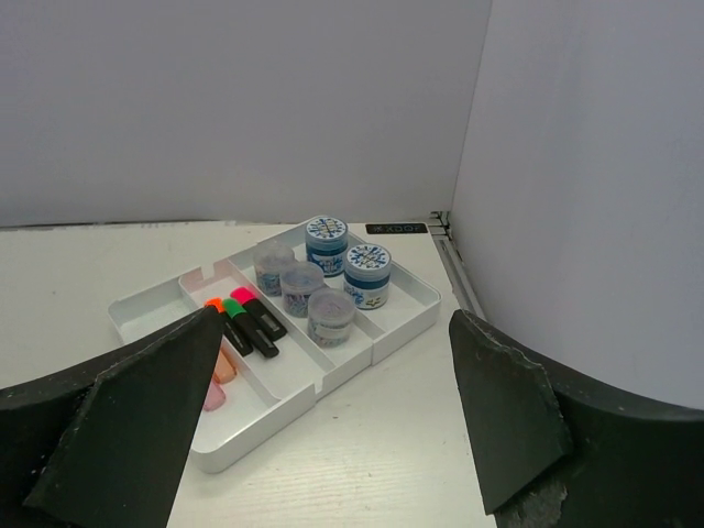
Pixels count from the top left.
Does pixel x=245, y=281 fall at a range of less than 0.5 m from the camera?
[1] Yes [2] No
[2] No
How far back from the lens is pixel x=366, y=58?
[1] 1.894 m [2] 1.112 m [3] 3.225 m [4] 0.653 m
[4] 0.653 m
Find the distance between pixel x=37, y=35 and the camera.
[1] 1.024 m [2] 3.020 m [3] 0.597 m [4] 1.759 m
[3] 0.597 m
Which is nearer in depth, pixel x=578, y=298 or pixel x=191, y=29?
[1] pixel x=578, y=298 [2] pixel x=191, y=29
[1] pixel x=578, y=298
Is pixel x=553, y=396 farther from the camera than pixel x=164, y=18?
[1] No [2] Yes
[1] No
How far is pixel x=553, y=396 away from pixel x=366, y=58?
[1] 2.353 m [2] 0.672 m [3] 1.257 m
[2] 0.672 m
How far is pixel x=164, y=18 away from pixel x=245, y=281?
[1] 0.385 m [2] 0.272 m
[1] 0.385 m
